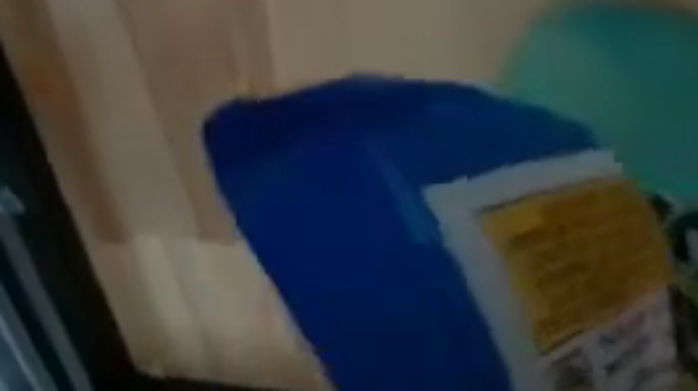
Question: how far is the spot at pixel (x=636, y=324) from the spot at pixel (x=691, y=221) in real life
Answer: 4.8cm.

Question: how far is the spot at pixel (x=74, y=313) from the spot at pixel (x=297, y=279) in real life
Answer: 19.9cm.

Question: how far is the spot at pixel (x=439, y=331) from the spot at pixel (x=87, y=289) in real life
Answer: 20.5cm.

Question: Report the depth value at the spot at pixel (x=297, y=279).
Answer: 6.6cm.

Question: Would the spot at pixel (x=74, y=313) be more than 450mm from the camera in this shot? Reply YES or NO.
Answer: NO.

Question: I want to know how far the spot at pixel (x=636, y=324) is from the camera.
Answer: 6.9cm.

